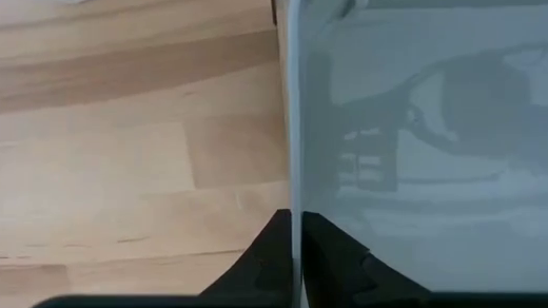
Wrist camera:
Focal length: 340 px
### how far apart point (496, 241) and point (242, 215)
(in cm)
15.6 centimeters

### From this vantage point, how far off is point (414, 85)? (in cm)
18.8 centimeters

### Which sits further from the lens, point (338, 248) or point (242, 215)?
point (242, 215)

